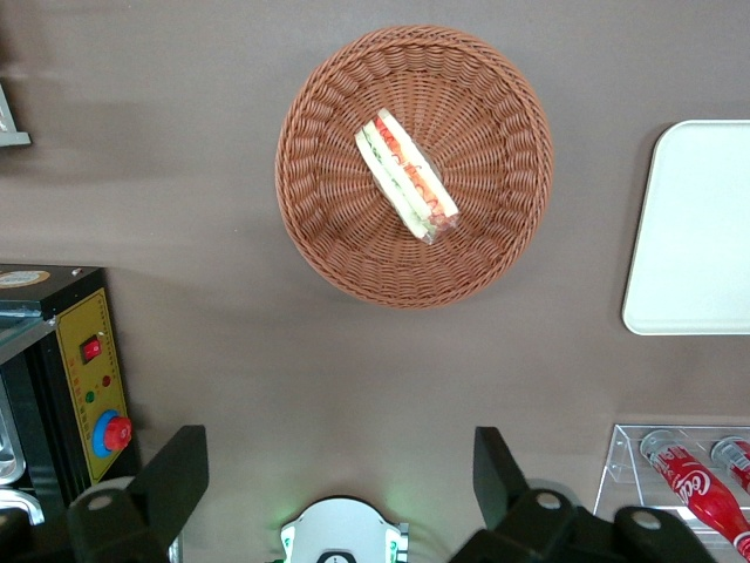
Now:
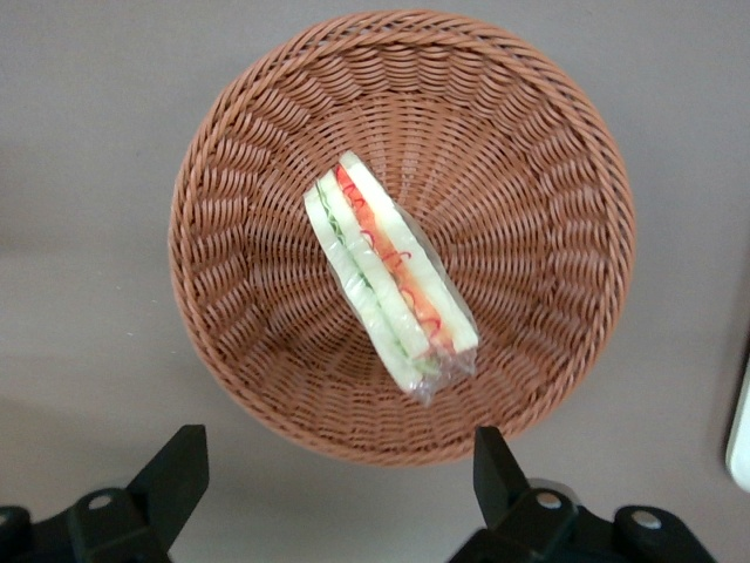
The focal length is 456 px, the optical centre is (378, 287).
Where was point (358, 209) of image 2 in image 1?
[389, 142]
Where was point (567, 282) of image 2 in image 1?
[516, 191]
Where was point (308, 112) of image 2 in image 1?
[357, 83]
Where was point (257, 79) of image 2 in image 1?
[332, 64]
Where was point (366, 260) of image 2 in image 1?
[395, 171]
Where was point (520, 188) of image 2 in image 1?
[487, 131]
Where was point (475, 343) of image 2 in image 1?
[456, 213]
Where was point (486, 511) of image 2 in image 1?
on the gripper
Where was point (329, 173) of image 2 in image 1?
[371, 121]
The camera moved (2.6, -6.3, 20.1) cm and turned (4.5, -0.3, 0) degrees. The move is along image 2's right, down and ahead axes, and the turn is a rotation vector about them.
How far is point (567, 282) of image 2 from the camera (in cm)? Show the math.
In image 1: (516, 191)
Lens distortion: small
With the camera's turn undone = (516, 191) rotated by (-4.5, 0.3, 0) degrees = (517, 228)
Parallax in y = 228 - 282 = -54 px
Pixels from centre = 228 - 287 = -59 px
Depth = (focal length * move down - pixels from centre * move ahead) / parallax = (456 * (-6.3) - (-59) * 20.1) / (-54) = (-2872.8 - (-1185.9)) / (-54) = -1686.9 / (-54) = 31.2 cm
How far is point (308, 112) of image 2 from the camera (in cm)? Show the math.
In image 1: (357, 83)
Lens distortion: small
With the camera's turn undone = (357, 83) rotated by (-4.5, 0.3, 0) degrees = (360, 125)
Parallax in x = 360 - 308 = 52 px
Pixels from centre = 360 - 378 = -18 px
Depth = (focal length * move right - pixels from centre * move ahead) / parallax = (456 * 2.6 - (-18) * 20.1) / 52 = (1185.6 - (-361.8)) / 52 = 1547.4 / 52 = 29.8 cm
